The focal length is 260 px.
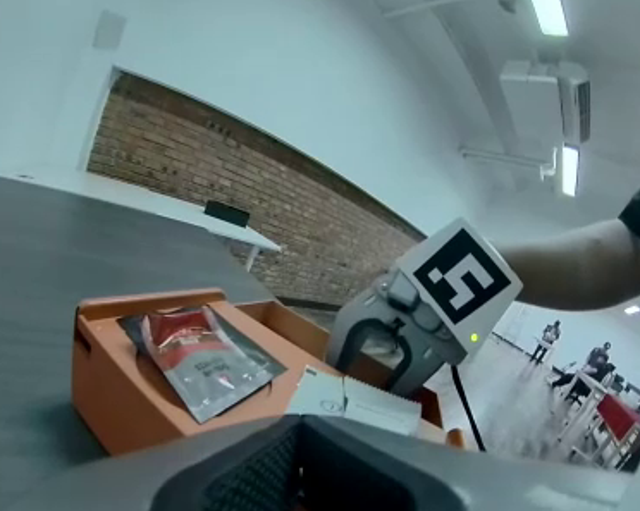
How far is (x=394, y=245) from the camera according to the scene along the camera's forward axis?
131.10 inches

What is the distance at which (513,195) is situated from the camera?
161.36 inches

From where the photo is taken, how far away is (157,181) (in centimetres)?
154.2

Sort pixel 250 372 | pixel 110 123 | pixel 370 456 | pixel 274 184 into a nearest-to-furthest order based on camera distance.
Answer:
pixel 370 456, pixel 250 372, pixel 110 123, pixel 274 184

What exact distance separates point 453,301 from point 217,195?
1917 mm

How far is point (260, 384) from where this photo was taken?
13.6cm

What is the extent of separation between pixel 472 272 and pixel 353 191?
99.67 inches

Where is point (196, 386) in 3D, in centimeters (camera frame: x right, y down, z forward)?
(-6.2, 6.5, 11.1)

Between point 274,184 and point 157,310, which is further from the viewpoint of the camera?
point 274,184

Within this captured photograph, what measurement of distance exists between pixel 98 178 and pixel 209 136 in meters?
0.801

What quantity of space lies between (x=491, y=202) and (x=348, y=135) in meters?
3.593

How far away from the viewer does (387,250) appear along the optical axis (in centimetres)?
327.9

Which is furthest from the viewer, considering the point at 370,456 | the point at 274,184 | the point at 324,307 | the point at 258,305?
the point at 324,307

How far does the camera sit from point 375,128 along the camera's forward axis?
235.2 cm

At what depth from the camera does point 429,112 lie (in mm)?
2704

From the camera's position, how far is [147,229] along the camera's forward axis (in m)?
0.614

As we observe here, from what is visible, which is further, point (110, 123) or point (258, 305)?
point (110, 123)

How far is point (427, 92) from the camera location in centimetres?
258.6

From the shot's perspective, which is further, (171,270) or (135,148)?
(135,148)

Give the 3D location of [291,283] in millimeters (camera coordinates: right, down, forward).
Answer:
(-280, 269, 2530)

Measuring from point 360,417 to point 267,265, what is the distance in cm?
221.9

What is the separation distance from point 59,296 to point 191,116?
1.744 m

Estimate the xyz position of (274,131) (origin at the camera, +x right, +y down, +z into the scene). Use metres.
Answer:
(-0.320, -0.916, 1.823)
